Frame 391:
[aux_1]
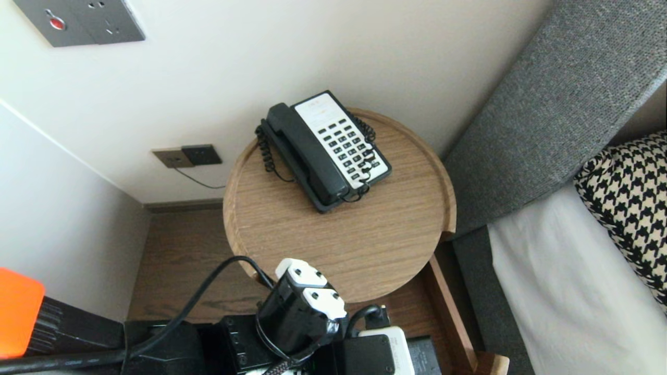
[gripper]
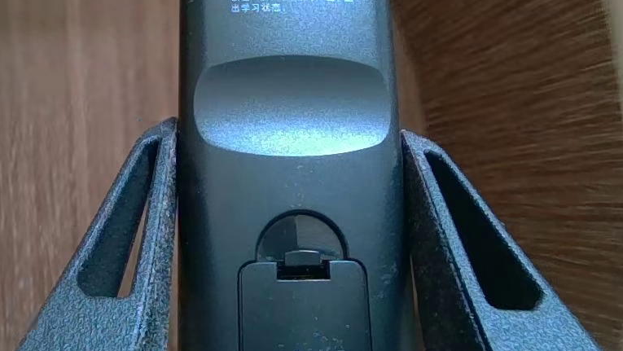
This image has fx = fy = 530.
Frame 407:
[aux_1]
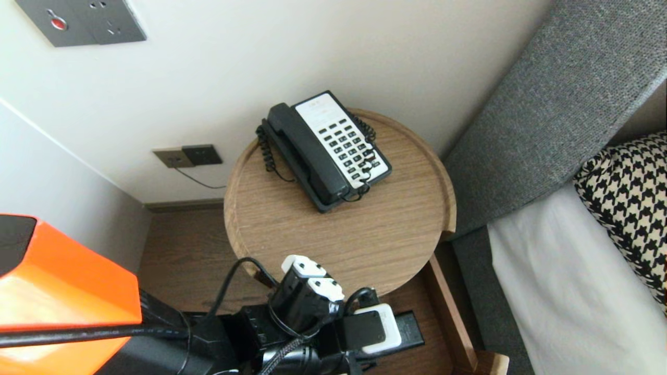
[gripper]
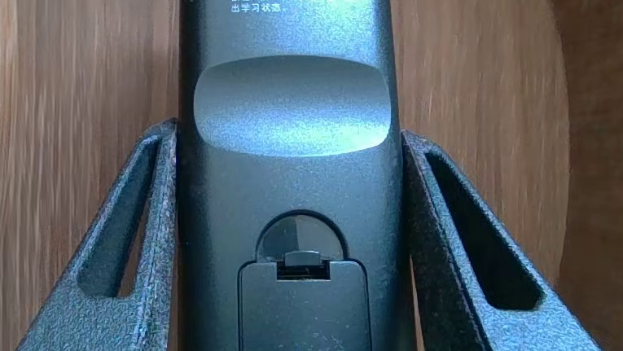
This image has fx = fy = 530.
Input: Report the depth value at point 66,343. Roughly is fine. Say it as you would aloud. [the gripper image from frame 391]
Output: Sixty-one millimetres.
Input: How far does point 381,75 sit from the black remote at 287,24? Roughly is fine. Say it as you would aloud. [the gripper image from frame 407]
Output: Eighteen millimetres.
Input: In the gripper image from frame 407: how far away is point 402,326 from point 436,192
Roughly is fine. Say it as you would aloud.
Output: Twenty-two millimetres.
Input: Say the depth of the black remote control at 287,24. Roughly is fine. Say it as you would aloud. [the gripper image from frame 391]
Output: Ninety-one millimetres.
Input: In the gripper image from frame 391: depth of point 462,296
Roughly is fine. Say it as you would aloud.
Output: Seventy-three millimetres.
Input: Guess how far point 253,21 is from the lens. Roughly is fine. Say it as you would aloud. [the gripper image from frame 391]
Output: Ninety millimetres.
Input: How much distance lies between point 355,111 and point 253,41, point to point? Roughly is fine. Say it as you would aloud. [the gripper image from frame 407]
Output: Twenty-one millimetres.
